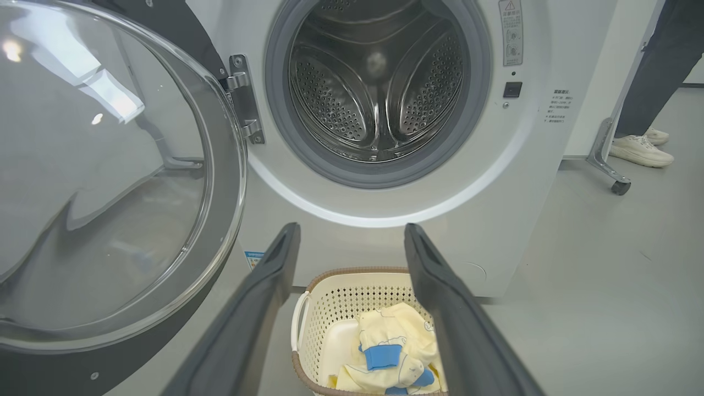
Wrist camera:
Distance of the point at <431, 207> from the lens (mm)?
~494 millimeters
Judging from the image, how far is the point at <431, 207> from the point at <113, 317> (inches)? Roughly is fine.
~18 inches
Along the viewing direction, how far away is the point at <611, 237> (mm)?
~754 millimeters
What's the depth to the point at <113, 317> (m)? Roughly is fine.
~0.24 meters
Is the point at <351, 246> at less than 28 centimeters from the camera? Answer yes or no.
no
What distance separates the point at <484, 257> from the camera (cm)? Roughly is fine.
~53 centimeters
